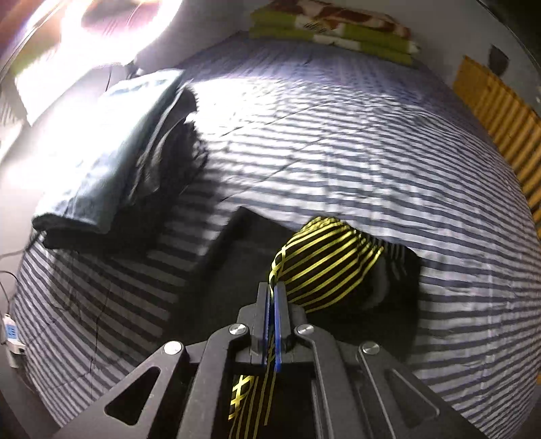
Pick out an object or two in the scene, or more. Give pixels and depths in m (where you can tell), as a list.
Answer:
- striped bedspread (355,141): 0.309 m
- yellow-striped side panel (324,260)
- slatted wooden board (500,111)

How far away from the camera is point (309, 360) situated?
0.211 ft

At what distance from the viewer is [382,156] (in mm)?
293

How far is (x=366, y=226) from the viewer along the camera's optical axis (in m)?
0.24

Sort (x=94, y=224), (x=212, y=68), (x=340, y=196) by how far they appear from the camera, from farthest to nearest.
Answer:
(x=212, y=68) → (x=340, y=196) → (x=94, y=224)

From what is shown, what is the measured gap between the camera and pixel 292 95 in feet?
1.27

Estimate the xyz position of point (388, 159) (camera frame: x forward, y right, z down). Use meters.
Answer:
(0.290, 0.191, -0.122)

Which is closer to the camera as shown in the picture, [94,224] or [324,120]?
[94,224]

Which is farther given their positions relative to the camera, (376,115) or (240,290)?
(376,115)

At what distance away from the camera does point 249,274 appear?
0.22 m

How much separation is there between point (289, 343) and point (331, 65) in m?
0.77

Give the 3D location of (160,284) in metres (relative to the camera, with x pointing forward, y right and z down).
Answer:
(0.219, -0.132, 0.060)

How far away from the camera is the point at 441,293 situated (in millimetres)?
195

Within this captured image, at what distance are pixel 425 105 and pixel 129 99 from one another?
71.6cm

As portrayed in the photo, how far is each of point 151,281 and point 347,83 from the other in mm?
619

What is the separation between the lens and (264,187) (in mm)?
271

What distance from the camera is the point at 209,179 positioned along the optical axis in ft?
0.93

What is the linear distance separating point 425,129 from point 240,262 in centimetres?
48.6
